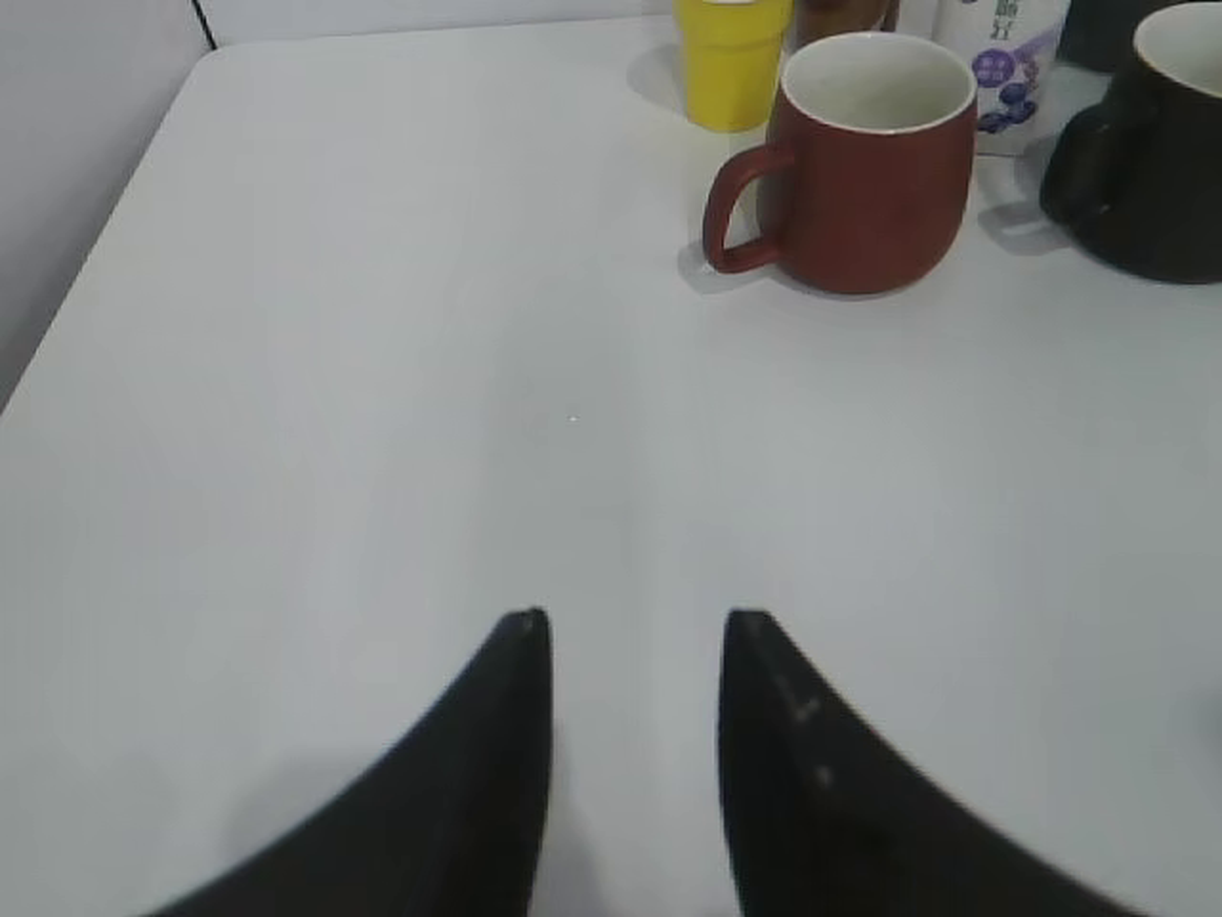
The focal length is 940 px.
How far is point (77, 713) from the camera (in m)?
0.302
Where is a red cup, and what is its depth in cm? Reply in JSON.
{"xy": [869, 161], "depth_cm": 36.4}
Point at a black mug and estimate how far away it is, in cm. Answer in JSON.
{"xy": [1156, 155], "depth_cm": 37.9}
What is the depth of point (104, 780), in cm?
28.7
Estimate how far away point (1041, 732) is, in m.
0.280
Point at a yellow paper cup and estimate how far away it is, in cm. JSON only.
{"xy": [730, 58], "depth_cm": 47.5}
